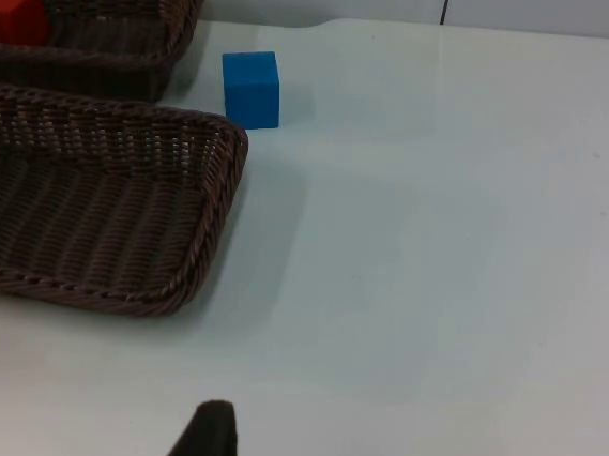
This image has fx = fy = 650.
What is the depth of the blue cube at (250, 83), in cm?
57.3
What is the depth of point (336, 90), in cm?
64.5
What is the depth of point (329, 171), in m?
0.568
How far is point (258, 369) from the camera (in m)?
0.439
